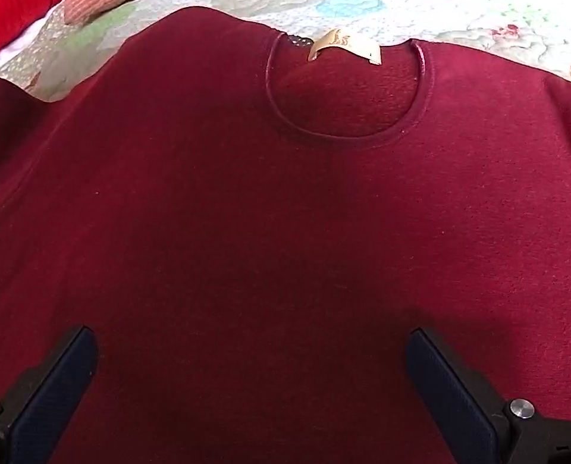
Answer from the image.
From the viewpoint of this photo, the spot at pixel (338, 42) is 0.200 m away.
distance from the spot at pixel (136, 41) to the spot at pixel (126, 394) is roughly 0.195 m
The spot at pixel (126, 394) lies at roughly 0.111 m from the camera.
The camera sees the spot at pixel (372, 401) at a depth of 0.106 m.
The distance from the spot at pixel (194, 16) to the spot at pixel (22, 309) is 0.190 m.
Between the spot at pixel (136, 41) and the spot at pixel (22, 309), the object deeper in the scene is the spot at pixel (136, 41).
